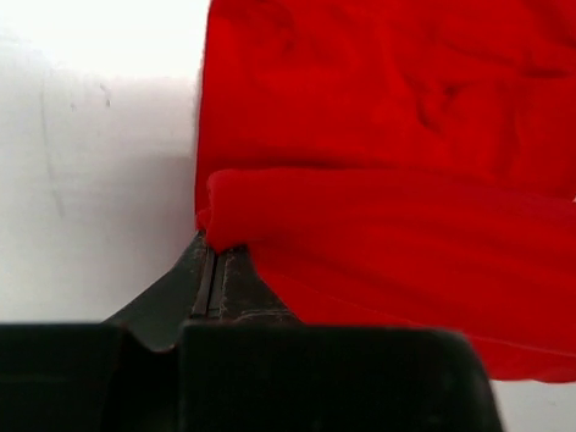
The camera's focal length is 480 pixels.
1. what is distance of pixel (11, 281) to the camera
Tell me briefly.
About 0.246 m.
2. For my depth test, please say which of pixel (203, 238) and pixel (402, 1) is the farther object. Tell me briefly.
That's pixel (402, 1).
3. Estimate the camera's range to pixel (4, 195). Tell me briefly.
It's about 0.232 m away.
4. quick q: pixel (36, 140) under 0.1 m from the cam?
No.
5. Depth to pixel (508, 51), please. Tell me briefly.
About 0.275 m.
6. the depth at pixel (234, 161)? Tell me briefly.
About 0.250 m.
